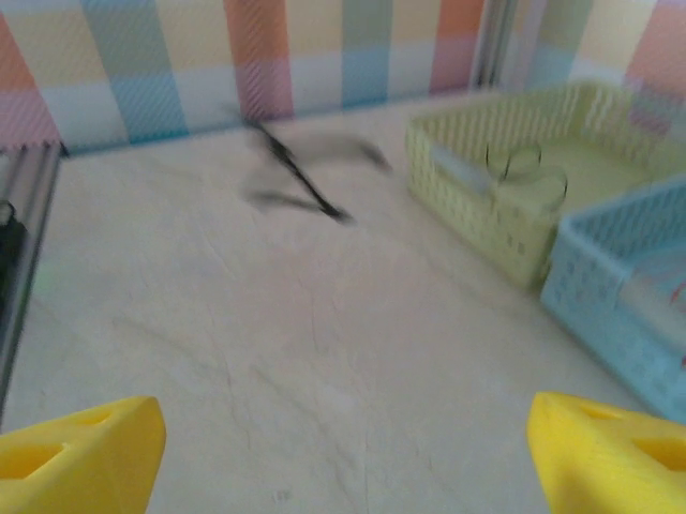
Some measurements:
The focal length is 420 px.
**Question:** distance gripper fingertips→the pale green basket at (472, 214)?
**Answer:** About 32.9 centimetres

**Question:** How far across, left or right, is the blue basket at (627, 278) from the jaws?
**Answer:** Right 17.5 centimetres

**Question:** find the forward offset of the blue basket at (627, 278) from the fingertips along the gripper's pointing direction
**Answer:** About 15.7 centimetres

